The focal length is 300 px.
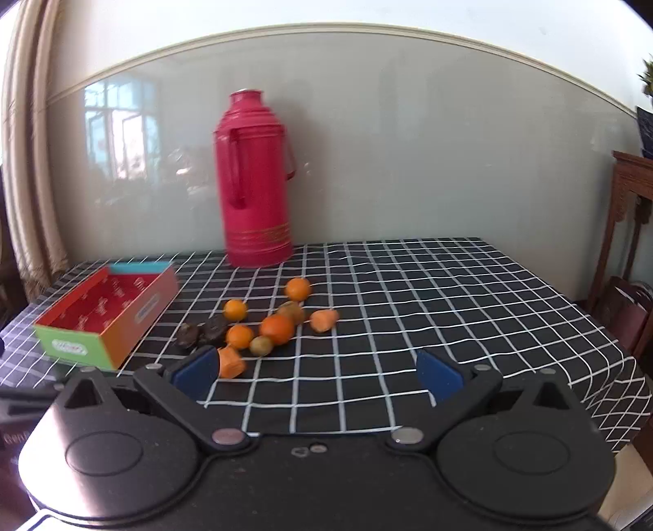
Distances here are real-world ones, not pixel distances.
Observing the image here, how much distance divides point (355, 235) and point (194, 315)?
1.449 feet

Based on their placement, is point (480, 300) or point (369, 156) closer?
point (480, 300)

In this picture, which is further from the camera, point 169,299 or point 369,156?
point 369,156

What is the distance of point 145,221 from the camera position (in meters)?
0.708

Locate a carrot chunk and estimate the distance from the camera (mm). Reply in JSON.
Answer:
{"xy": [231, 362], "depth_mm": 313}

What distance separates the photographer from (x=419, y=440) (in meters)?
0.054

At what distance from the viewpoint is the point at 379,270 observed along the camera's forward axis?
57.7 cm

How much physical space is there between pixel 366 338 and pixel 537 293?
0.337 meters

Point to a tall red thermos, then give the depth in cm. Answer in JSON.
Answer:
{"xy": [255, 180], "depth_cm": 54.5}

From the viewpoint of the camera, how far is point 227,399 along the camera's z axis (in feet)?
0.950

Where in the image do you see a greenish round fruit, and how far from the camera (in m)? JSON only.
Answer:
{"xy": [261, 345], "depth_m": 0.348}

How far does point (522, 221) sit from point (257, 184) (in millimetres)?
737

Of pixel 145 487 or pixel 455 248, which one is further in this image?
pixel 455 248

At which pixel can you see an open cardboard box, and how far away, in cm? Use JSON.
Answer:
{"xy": [106, 315], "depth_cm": 43.7}

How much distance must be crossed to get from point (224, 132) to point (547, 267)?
1000mm

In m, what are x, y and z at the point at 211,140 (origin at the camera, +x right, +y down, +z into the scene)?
(-0.257, -0.325, 0.641)

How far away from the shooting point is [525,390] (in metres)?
0.067

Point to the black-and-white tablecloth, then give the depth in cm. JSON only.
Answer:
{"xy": [449, 302], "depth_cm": 44.7}

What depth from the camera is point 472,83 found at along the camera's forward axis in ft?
1.935

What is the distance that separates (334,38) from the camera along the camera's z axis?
1.811 feet

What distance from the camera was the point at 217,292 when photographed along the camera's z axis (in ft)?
1.701

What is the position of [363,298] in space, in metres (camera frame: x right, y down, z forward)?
(0.070, 0.035, 0.480)
